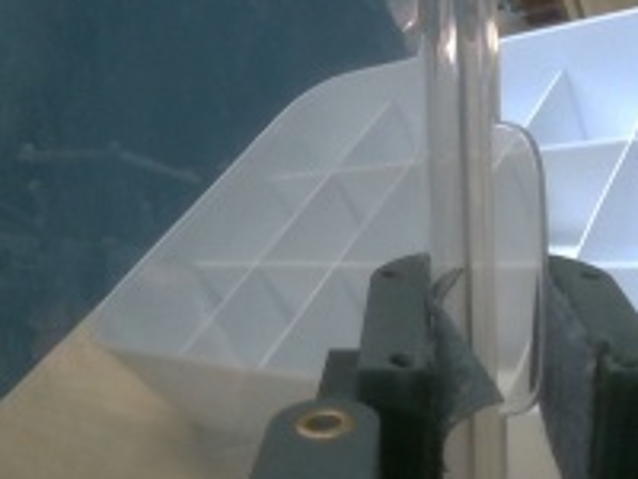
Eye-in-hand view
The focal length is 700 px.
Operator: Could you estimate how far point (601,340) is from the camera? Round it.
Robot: 0.08 m
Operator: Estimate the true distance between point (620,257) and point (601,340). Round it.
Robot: 0.22 m
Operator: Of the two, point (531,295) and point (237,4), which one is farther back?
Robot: Point (237,4)
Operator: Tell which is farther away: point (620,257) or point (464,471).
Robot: Point (620,257)
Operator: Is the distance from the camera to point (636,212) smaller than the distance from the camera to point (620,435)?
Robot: No
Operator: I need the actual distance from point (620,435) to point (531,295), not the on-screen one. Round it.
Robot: 0.03 m
